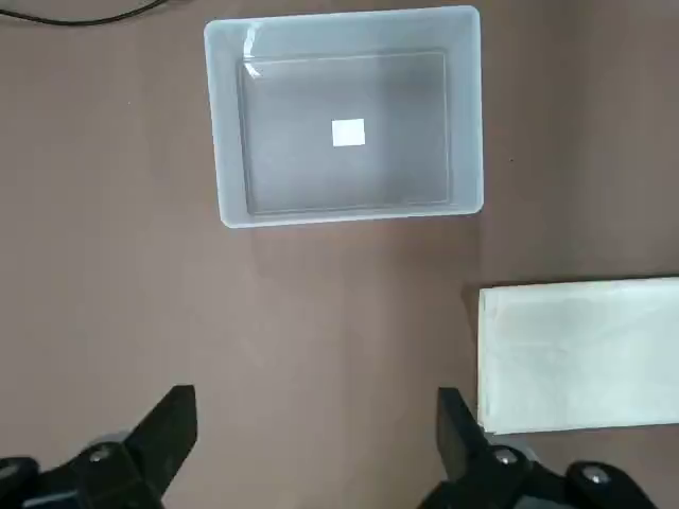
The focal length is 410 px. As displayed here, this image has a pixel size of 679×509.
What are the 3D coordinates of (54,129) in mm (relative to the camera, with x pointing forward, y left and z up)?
(586, 412, 188)

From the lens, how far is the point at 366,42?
55.0cm

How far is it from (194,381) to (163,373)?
48 mm

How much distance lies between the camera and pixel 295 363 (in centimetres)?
62.9

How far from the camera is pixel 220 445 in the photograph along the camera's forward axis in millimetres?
644

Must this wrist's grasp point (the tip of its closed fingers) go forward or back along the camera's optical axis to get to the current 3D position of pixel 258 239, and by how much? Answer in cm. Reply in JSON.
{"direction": "forward", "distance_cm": 45.1}

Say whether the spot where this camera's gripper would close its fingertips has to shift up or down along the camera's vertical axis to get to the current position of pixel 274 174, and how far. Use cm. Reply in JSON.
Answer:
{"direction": "up", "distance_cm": 17.6}

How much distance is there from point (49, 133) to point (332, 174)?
412 mm

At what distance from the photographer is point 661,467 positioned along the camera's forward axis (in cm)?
65.0

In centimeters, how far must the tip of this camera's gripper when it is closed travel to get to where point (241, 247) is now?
47.8

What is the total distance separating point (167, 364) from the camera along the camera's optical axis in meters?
0.628

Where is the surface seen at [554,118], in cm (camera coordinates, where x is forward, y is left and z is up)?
(58.8, -30.7, 20.5)

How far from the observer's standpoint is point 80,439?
2.106ft

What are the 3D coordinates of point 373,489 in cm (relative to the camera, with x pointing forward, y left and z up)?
(65.4, -5.2, -36.6)

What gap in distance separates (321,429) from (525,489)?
59.9 centimetres

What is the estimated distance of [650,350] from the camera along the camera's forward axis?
24.26 inches

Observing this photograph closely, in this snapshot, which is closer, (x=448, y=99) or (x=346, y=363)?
(x=448, y=99)

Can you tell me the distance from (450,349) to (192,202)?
0.444 m

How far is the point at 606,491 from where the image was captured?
0.274 ft

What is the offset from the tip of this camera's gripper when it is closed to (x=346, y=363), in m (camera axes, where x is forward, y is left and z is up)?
(0.473, -0.016, -0.106)

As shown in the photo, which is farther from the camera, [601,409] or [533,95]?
[601,409]

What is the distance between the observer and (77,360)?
2.055 feet

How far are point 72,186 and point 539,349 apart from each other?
0.732 meters

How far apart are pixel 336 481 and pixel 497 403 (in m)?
0.281
